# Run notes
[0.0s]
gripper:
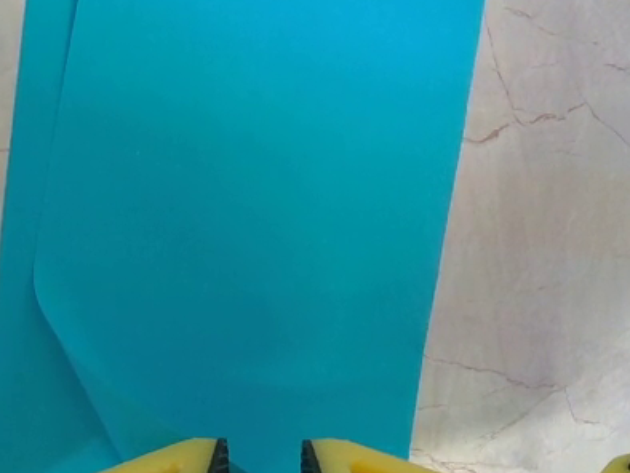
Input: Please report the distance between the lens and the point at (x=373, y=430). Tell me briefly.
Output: About 144 mm from the camera.
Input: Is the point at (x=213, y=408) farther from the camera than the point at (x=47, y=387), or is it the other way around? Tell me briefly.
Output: The point at (x=213, y=408) is farther.
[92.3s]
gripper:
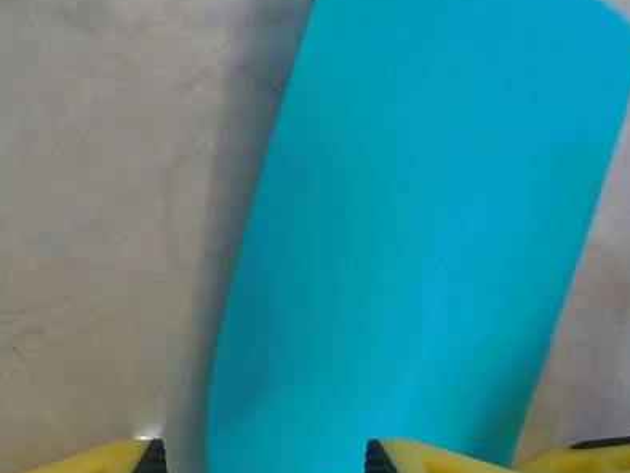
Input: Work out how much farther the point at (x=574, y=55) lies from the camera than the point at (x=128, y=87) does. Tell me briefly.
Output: Roughly 56 mm farther from the camera.
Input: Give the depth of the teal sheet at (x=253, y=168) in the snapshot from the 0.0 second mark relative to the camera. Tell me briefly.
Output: The depth is 114 mm.
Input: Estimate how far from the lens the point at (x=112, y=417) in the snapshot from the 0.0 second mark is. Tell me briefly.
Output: The depth is 101 mm.
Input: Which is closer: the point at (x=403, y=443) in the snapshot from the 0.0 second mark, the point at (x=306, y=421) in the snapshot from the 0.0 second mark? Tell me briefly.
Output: The point at (x=306, y=421) in the snapshot from the 0.0 second mark is nearer.
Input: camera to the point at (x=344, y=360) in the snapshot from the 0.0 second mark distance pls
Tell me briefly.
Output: Looks like 135 mm.
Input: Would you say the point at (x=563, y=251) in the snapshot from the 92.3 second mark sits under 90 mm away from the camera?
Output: No
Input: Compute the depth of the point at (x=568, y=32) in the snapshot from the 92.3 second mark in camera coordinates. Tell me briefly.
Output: That's 140 mm.
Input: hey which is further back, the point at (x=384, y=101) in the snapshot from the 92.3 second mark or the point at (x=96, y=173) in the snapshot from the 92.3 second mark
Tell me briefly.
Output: The point at (x=384, y=101) in the snapshot from the 92.3 second mark, by depth.
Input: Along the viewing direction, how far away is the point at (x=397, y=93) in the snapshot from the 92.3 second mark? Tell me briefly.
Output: Around 114 mm.
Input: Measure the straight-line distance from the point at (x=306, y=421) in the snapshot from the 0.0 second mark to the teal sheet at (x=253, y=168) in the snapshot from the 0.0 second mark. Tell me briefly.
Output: Roughly 54 mm in a straight line.
